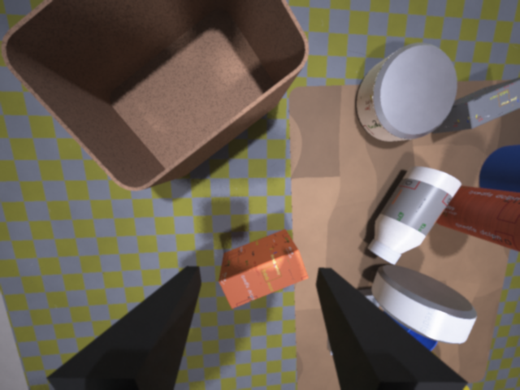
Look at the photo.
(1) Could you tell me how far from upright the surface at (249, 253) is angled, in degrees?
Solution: 0 degrees
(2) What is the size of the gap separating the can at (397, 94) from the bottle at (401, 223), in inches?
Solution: 1.2 inches
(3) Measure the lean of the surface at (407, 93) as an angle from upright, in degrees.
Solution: 90 degrees
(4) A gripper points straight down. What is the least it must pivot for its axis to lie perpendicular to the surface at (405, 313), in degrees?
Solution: 57 degrees
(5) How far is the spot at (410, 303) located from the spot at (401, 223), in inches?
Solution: 3.0 inches
